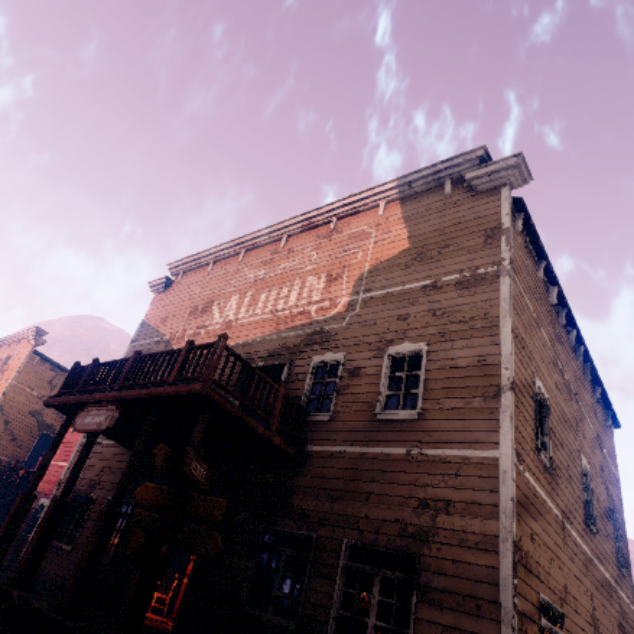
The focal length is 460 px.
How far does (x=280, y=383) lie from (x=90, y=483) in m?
8.36

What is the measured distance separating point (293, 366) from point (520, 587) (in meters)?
6.41

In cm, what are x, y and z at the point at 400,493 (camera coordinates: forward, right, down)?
(842, 142, 308)

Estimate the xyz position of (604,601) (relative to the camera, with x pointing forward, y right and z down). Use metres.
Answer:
(11.82, 6.61, 6.62)

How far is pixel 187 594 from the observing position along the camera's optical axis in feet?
31.1

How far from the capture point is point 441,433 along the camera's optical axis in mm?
8670

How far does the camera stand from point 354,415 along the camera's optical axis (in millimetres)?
9931

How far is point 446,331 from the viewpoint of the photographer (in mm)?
9874

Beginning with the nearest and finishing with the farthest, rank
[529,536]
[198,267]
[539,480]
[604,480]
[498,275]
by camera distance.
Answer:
[529,536] → [539,480] → [498,275] → [604,480] → [198,267]

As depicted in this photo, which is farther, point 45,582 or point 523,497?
point 45,582

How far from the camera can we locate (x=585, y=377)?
15554 millimetres

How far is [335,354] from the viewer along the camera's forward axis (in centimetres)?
1121

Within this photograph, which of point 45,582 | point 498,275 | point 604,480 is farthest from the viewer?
point 604,480

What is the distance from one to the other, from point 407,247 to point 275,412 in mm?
5506

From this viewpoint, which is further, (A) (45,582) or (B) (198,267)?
(B) (198,267)

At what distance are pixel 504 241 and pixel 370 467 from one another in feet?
18.2

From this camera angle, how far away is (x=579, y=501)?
11.6 m

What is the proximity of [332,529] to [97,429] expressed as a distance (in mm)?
4979

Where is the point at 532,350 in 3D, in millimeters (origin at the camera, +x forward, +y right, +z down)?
(10321, 4461, 677)

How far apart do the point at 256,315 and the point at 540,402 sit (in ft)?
25.4

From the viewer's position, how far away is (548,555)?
28.4 feet

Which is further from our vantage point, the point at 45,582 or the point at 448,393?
the point at 45,582

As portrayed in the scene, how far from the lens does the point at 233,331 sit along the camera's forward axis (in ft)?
46.8
